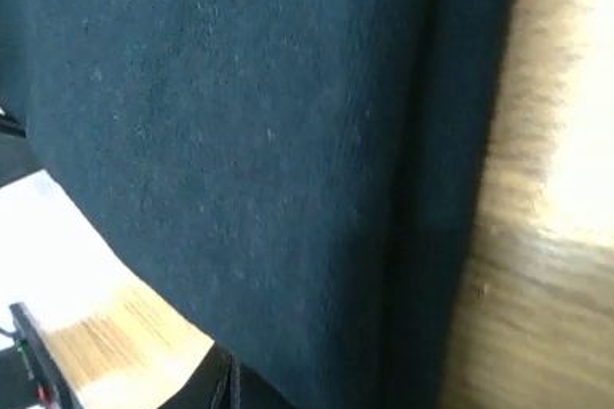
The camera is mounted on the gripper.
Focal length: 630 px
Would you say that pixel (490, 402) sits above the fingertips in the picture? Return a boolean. false
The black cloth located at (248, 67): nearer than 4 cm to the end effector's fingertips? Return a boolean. false
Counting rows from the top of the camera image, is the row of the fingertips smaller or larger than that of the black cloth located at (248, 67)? larger
